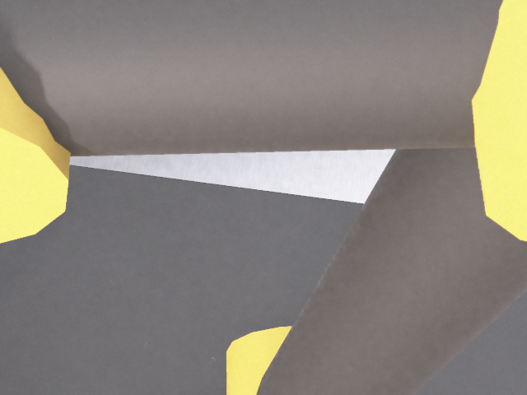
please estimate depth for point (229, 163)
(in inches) approx. 72.1 in
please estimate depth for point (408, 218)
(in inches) approx. 15.2 in
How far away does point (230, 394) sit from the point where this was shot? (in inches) approx. 28.2 in
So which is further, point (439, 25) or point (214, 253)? point (214, 253)
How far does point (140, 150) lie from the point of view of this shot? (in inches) approx. 13.3 in
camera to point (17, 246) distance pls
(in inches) approx. 35.2 in
